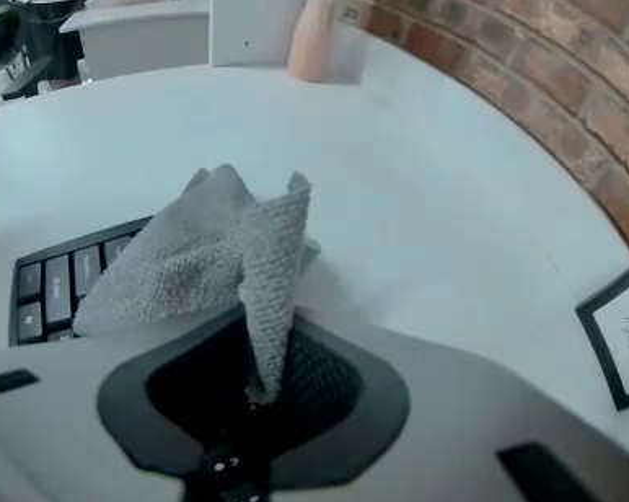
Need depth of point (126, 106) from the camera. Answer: 18.6 cm, roughly.
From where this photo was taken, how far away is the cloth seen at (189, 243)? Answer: Looks like 11.8 cm.
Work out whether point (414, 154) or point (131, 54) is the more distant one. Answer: It would be point (131, 54).
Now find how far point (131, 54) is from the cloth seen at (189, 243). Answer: About 89.2 cm apart.
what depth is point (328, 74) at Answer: Depth: 32.4 cm.
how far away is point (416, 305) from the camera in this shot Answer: It's roughly 17.7 cm from the lens.
